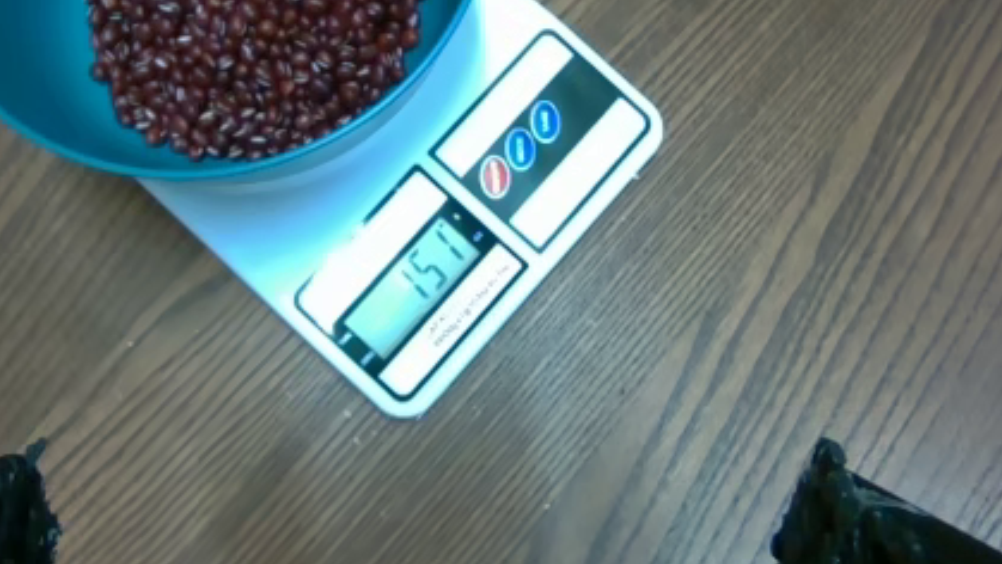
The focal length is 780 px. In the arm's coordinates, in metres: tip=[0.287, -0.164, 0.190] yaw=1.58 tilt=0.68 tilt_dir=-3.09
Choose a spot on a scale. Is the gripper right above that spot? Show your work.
Scale: at (393, 244)
Going straight down, the gripper lands at: (446, 437)
Error right in the image ≈ -0.019 m
Error up in the image ≈ 0.068 m
Image right, in the arm's axes = (cos(yaw), sin(yaw)) = (cos(1.58), sin(1.58)) = (-0.009, 1.000)
Image up, in the arm's axes = (-sin(yaw), cos(yaw)) = (-1.000, -0.009)
Move = error right · image right + error up · image up = -0.019 · (-0.009, 1.000) + 0.068 · (-1.000, -0.009) = (-0.068, -0.020) m
Goal = tip + move = (0.287, -0.164) + (-0.068, -0.020) = (0.219, -0.184) m
Distance to move = √((-0.068)² + (-0.020)²) = 0.071 m
Lined up (within 0.02 m)? 0.071 ≥ 0.02, so no
